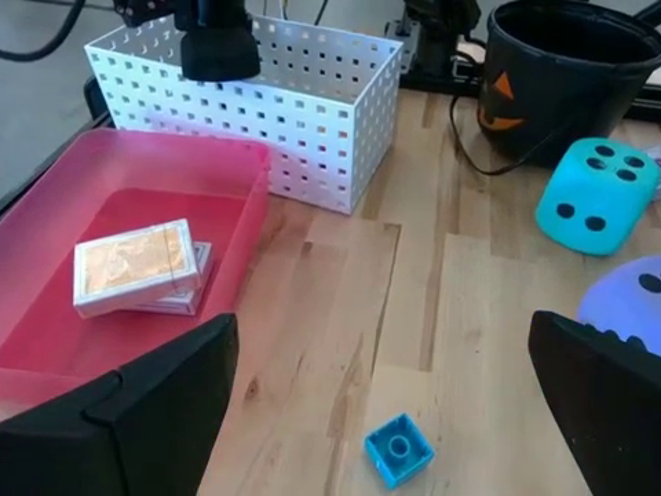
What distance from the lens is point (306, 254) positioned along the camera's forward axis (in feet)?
1.371

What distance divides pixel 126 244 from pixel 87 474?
34.5 cm

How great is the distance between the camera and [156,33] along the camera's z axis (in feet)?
1.675

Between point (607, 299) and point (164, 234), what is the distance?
0.345 metres

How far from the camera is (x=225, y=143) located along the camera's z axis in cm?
42.7

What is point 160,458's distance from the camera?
7.1 centimetres

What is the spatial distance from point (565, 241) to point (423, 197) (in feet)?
0.477

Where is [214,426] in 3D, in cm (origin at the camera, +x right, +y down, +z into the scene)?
(-2.4, 3.7, 9.2)

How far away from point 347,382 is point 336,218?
0.579 ft

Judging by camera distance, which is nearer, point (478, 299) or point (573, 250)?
point (478, 299)

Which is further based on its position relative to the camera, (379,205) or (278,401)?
(379,205)

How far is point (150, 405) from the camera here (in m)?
0.068

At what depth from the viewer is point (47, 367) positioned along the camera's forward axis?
0.339 meters

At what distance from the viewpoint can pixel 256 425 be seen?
0.309 m

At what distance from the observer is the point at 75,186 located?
1.407 feet

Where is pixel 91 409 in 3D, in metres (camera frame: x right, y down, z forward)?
(-0.033, 0.022, 0.062)

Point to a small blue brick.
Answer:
[398, 448]

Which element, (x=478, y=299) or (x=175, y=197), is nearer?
(x=478, y=299)

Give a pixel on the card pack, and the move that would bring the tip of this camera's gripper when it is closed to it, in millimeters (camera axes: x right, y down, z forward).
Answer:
(137,269), offset (-165, -3, 243)
